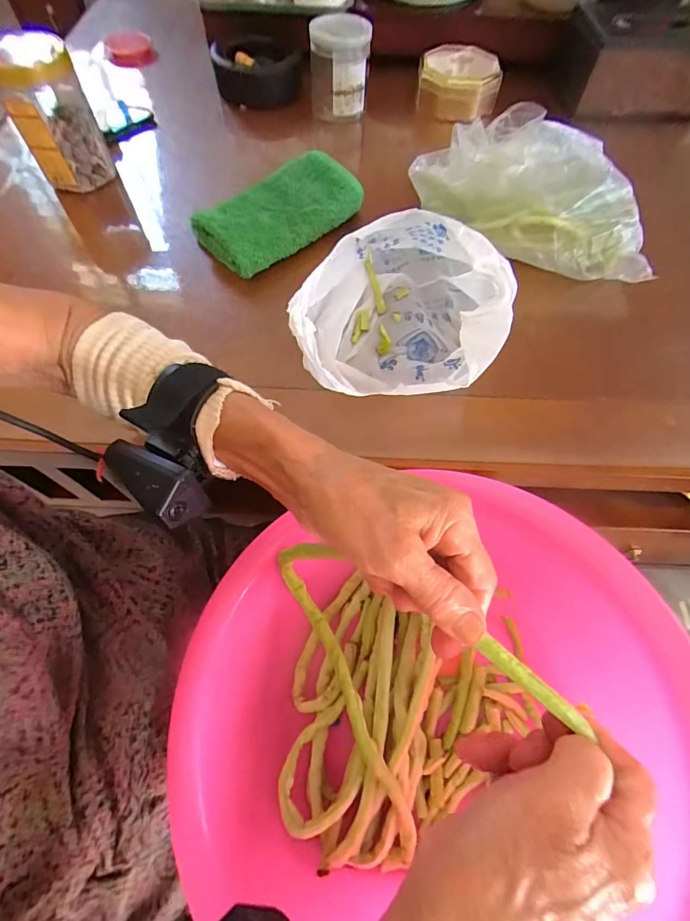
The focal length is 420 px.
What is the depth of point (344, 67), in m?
0.588
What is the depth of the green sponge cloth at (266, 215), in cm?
49.8
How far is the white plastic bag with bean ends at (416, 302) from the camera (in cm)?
38.8
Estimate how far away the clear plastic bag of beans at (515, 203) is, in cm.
48.2
